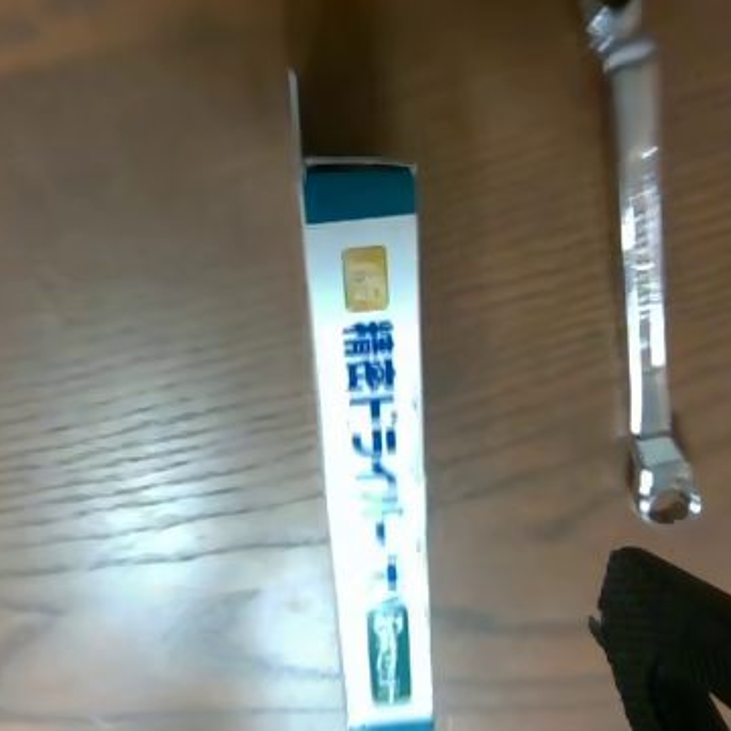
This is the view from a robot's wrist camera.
Using the gripper's own axes, the move from the fingertips to the silver wrench near (644, 267) is four inches right, one inch up and four inches forward.
